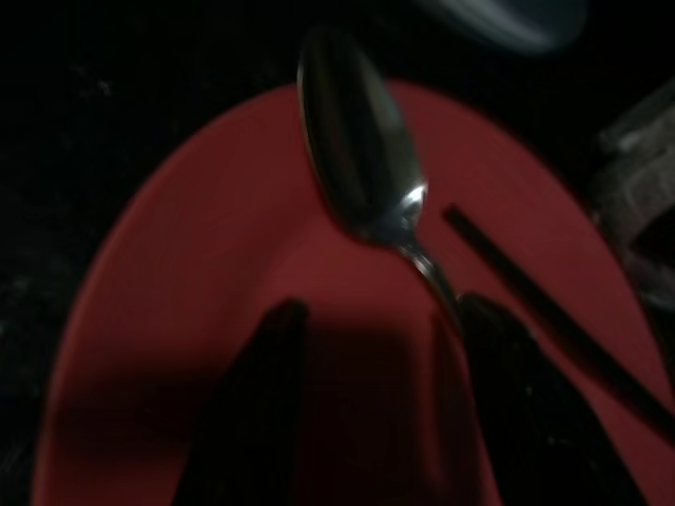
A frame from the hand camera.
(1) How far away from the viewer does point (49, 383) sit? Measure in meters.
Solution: About 0.097 meters.
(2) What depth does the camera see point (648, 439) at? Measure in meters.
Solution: About 0.152 meters.
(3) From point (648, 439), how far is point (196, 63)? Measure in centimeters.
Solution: About 20.1 centimeters.
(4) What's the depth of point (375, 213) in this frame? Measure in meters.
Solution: About 0.124 meters.
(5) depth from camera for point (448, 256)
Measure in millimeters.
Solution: About 139 millimeters.
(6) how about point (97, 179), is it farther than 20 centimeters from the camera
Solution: No.
